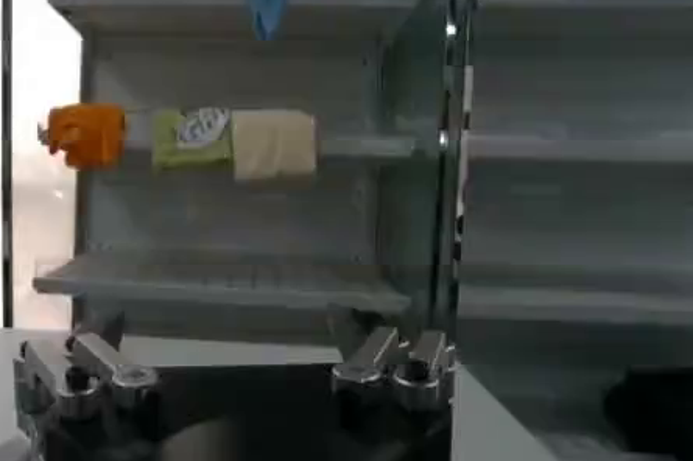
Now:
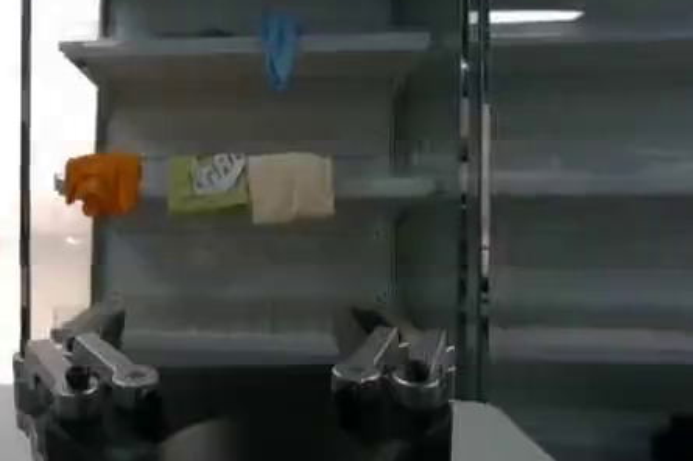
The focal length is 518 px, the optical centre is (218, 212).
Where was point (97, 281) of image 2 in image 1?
[80, 231]
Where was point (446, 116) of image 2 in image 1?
[430, 77]
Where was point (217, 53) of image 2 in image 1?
[204, 4]
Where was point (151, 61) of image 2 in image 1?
[137, 10]
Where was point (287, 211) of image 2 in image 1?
[268, 168]
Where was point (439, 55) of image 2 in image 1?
[428, 14]
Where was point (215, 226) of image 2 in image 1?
[199, 181]
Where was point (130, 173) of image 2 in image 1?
[113, 125]
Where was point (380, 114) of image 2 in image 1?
[367, 73]
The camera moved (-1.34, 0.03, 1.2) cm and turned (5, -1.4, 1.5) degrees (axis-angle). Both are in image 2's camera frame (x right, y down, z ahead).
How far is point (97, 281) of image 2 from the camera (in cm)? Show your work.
Same point in image 1: (80, 231)
Lens distortion: small
With the camera's turn undone = (80, 231) rotated by (-5, 1.4, -1.5) degrees = (94, 280)
Disparity in x = 94 − 97 = -3 px, too small to triangulate
Estimated depth ≈ 164.0 cm
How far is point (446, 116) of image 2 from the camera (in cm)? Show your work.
Same point in image 1: (430, 77)
Lens distortion: small
With the camera's turn undone = (430, 77) rotated by (-5, 1.4, -1.5) degrees = (438, 118)
Disparity in x = 438 − 446 = -8 px, too small to triangulate
Estimated depth ≈ 112.7 cm
